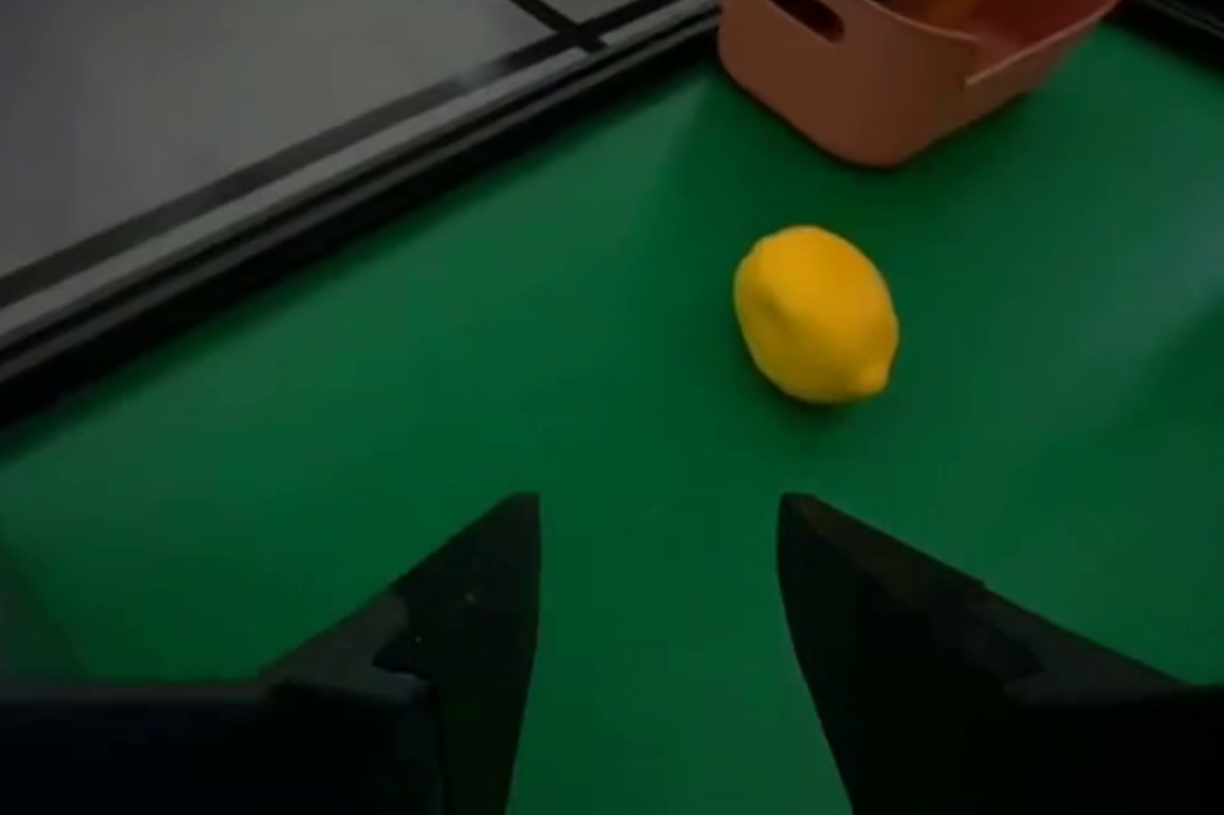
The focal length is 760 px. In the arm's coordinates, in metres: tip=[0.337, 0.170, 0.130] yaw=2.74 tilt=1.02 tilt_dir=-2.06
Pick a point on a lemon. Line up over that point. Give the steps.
Lemon: pixel (815, 315)
Going straight down, the gripper lands at: (573, 758)
Offset right in the picture ≈ 0.073 m
Offset up in the picture ≈ 0.129 m
Picture right, in the arm's axes = (cos(yaw), sin(yaw)) = (cos(2.74), sin(2.74)) = (-0.920, 0.391)
Picture up, in the arm's axes = (-sin(yaw), cos(yaw)) = (-0.391, -0.920)
Move = offset right · picture right + offset up · picture up = 0.073 · (-0.920, 0.391) + 0.129 · (-0.391, -0.920) = (-0.118, -0.090) m
Target = tip + move = (0.337, 0.170) + (-0.118, -0.090) = (0.219, 0.080) m
Distance to move = √((-0.118)² + (-0.090)²) = 0.148 m
Lined up to begin with (within 0.02 m)? 0.148 ≥ 0.02, so no
